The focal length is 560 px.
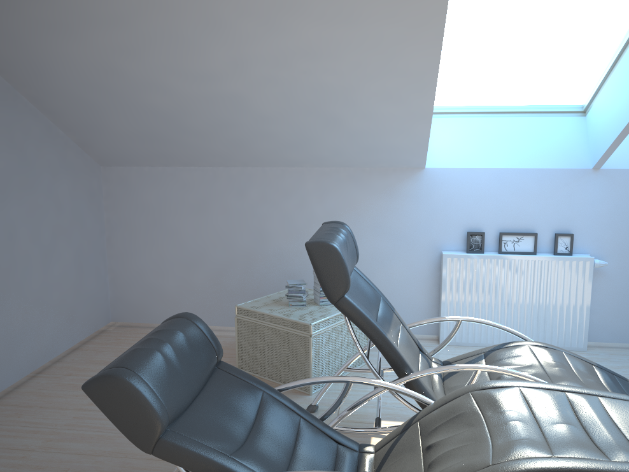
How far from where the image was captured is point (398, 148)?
4.43m

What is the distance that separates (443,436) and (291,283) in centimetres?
212

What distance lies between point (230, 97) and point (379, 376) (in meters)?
2.16

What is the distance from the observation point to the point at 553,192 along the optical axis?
462 centimetres

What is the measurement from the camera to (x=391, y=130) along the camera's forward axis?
4.16 meters

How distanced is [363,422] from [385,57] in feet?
7.31

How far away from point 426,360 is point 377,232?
1.73 meters

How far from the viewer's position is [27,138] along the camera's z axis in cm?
409

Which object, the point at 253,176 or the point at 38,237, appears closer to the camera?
the point at 38,237

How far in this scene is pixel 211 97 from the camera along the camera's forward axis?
3.89 m

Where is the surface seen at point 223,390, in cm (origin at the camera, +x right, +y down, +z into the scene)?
(-39, 66, 241)

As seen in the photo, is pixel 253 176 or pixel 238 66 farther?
pixel 253 176

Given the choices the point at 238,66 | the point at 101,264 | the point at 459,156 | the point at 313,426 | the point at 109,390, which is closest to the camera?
the point at 109,390

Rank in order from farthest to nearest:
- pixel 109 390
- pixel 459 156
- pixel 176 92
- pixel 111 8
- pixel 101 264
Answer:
pixel 101 264
pixel 459 156
pixel 176 92
pixel 111 8
pixel 109 390

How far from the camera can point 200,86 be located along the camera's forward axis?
378 centimetres

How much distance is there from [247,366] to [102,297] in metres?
1.78

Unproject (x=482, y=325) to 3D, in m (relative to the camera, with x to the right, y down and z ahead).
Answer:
(1.42, 0.76, 4.75)

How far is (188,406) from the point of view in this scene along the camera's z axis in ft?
7.21

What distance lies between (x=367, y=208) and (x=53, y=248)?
8.40 feet

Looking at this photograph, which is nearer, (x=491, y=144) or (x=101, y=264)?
(x=491, y=144)

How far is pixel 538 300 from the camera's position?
4.66 metres

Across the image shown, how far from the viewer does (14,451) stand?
10.5 feet

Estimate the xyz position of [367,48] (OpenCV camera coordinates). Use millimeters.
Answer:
(309, -1089, 3275)
